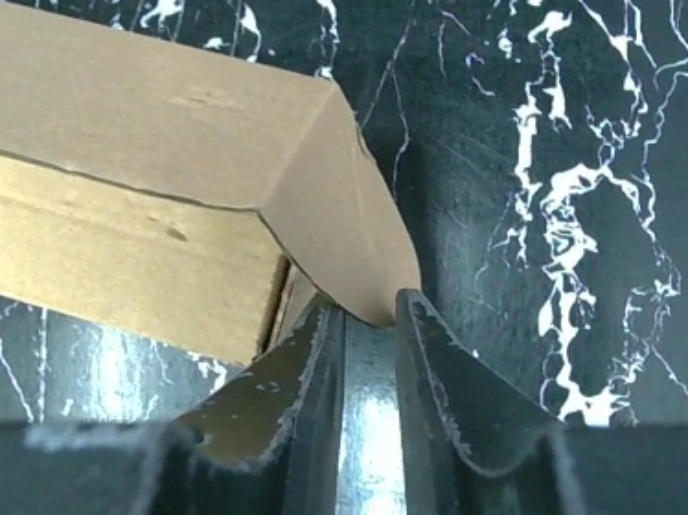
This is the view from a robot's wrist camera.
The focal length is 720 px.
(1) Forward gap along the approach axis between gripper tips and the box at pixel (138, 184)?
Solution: 5 mm
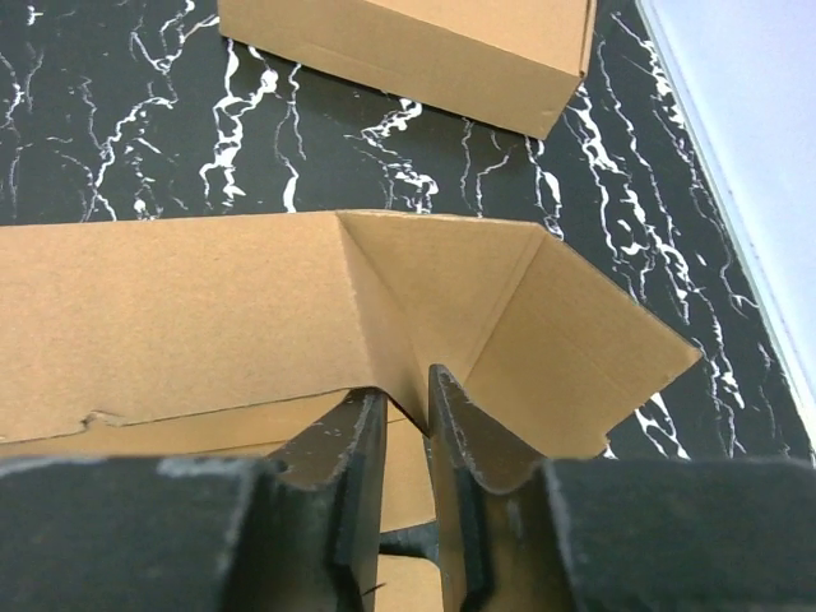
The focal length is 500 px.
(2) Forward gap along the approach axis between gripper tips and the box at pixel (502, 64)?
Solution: 270 mm
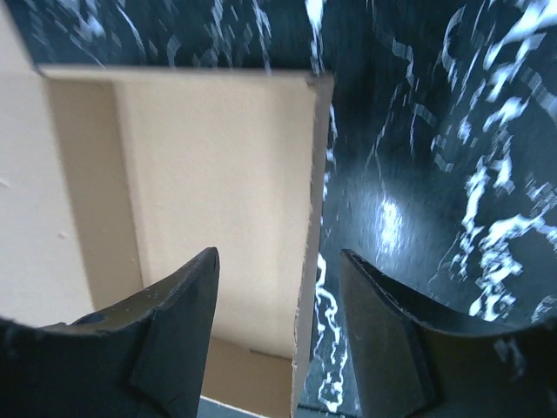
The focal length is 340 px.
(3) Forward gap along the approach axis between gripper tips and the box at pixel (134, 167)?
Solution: 142 mm
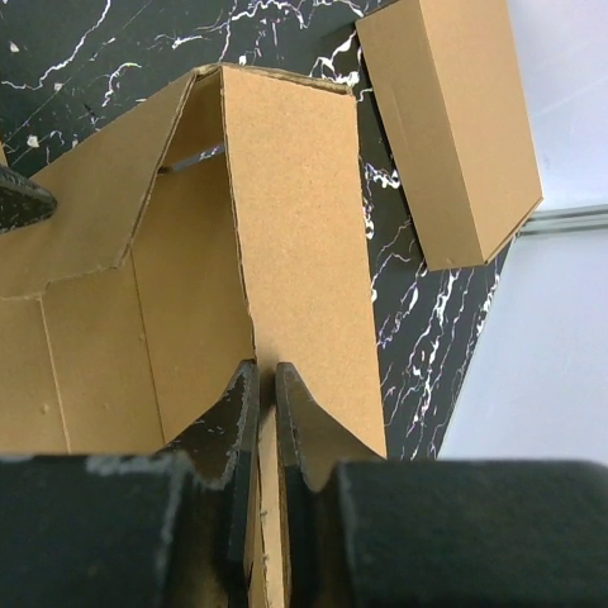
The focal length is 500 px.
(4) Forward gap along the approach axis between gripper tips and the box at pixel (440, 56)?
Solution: 369 mm
